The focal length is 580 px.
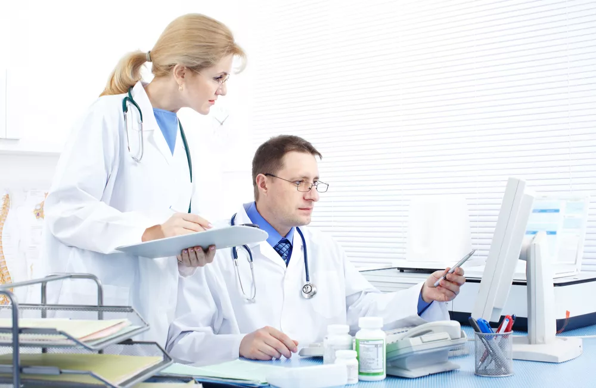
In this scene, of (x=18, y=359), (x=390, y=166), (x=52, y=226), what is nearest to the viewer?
(x=18, y=359)

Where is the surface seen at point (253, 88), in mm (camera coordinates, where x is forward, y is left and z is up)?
(3494, 272, 637)

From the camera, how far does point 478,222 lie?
2.66 meters

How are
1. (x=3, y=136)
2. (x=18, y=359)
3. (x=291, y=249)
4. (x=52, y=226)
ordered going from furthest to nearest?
(x=3, y=136) → (x=291, y=249) → (x=52, y=226) → (x=18, y=359)

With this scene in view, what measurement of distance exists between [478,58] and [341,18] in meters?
0.83

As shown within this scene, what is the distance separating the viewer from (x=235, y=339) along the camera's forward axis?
4.77 feet

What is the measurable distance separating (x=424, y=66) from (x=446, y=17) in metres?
0.25

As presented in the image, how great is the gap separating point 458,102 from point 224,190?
4.84ft

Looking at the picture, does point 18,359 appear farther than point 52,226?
No

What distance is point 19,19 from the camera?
2.50m

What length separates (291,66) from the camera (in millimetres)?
3357

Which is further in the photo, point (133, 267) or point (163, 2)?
point (163, 2)

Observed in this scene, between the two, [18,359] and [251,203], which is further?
[251,203]

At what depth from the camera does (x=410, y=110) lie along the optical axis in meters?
2.89

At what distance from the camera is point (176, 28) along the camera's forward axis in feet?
5.30

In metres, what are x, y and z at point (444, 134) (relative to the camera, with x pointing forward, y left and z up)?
(2.78, -0.71, 0.29)

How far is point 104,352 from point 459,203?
163 centimetres

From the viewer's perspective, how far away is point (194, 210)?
5.81 feet

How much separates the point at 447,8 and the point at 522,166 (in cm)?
85

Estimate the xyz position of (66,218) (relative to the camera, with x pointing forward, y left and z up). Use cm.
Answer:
(140, 56, -6)

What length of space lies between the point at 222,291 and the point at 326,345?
511 mm

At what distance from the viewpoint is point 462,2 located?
2.73m

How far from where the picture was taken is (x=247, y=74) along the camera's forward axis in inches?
138
